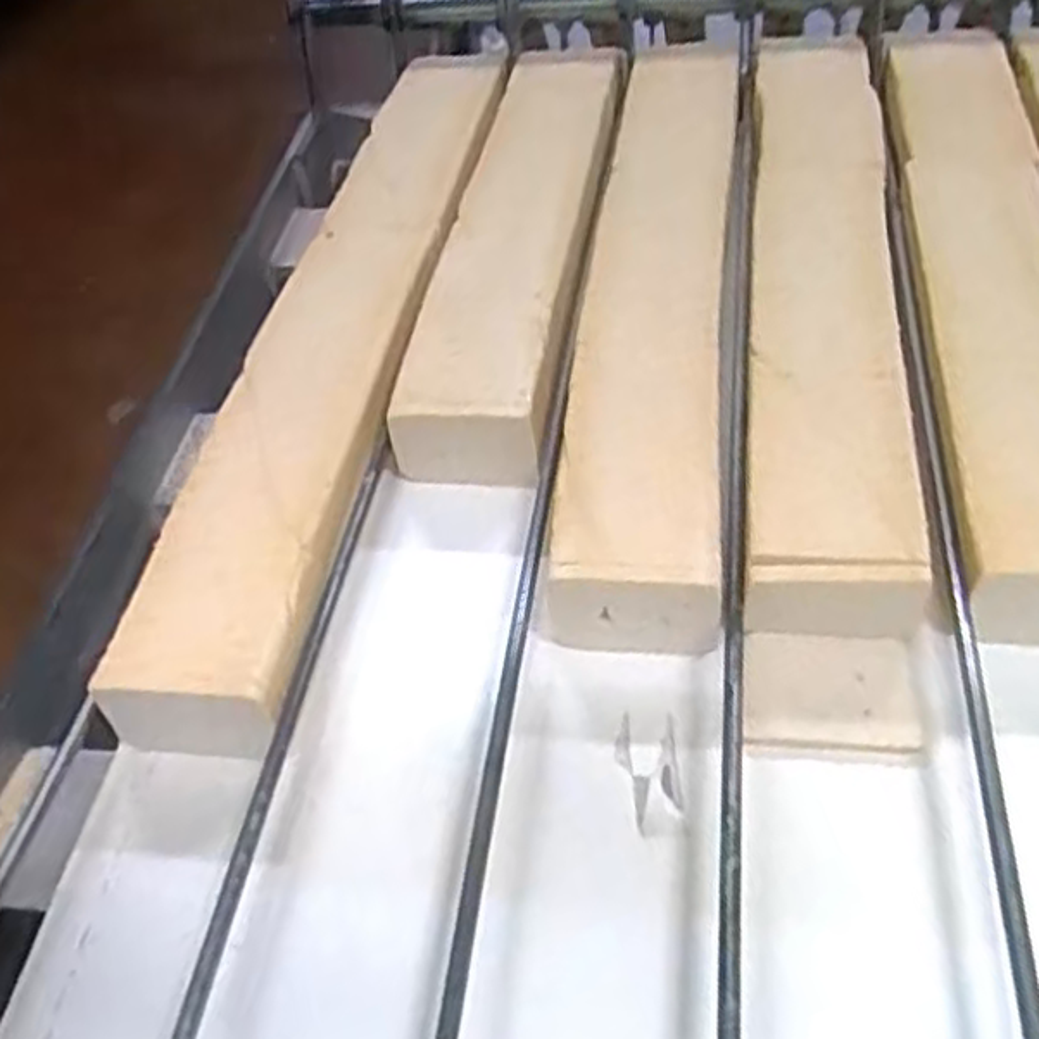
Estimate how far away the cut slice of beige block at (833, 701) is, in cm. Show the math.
Endpoints: (743, 689), (917, 697)
True span ≈ 7.5 cm
Span in the image = √((917 − 743)² + (697 − 689)²) = 174 px
Focal length ≈ 1080 px
Depth = focal length × true span ÷ span in the image = 1080 × 7.5 ÷ 174 = 46.6 cm
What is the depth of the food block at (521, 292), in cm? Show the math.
Endpoints: (547, 53), (454, 484)
True span ≈ 27.1 cm
Span in the image = √((547 − 454)² + (484 − 53)²) = 441 px
Depth = focal length × true span ÷ span in the image = 1080 × 27.1 ÷ 441 = 66.4 cm
